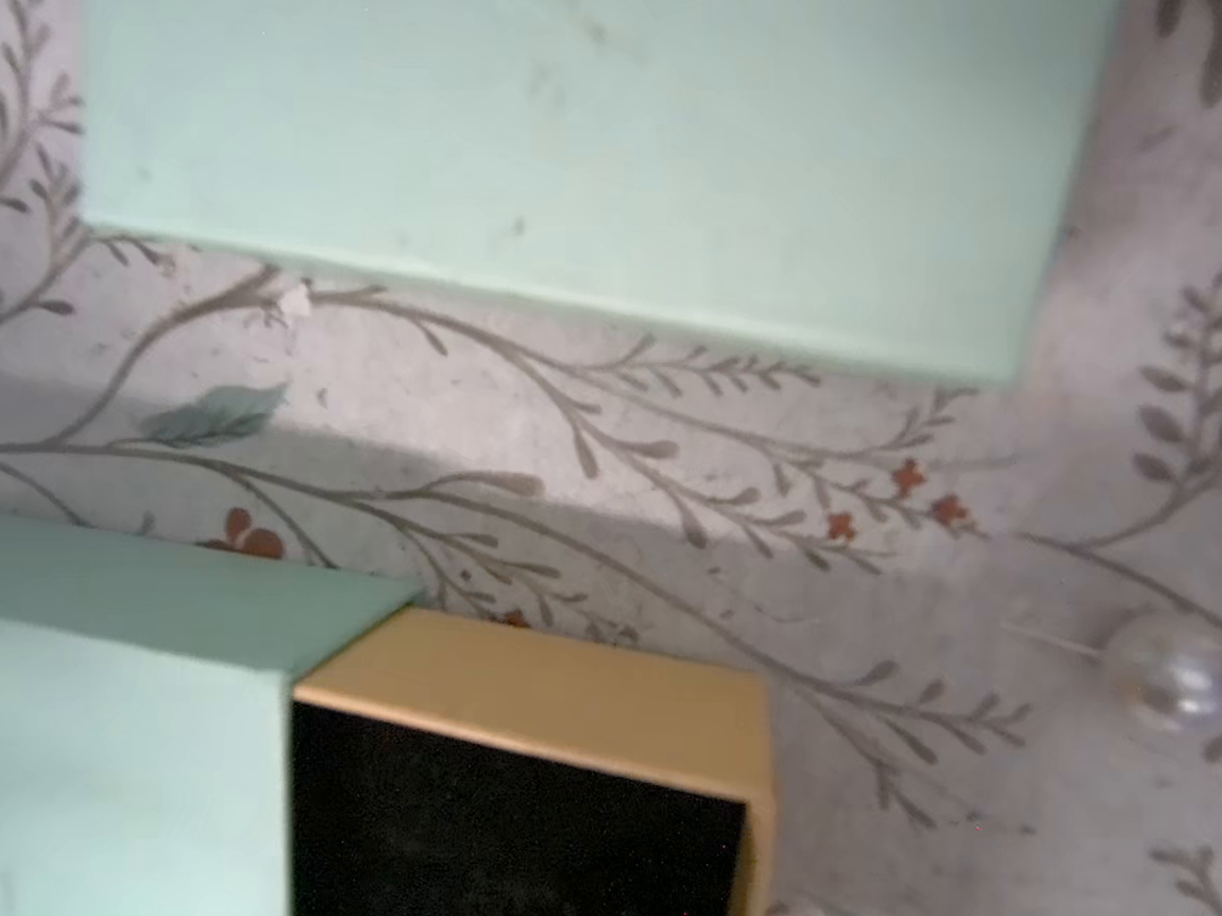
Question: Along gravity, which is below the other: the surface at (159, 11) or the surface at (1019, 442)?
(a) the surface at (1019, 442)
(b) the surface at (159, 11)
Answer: (a) the surface at (1019, 442)

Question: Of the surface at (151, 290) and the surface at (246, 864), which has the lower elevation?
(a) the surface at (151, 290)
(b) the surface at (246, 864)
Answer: (a) the surface at (151, 290)

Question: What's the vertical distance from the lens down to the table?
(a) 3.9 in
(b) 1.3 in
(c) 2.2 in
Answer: (a) 3.9 in

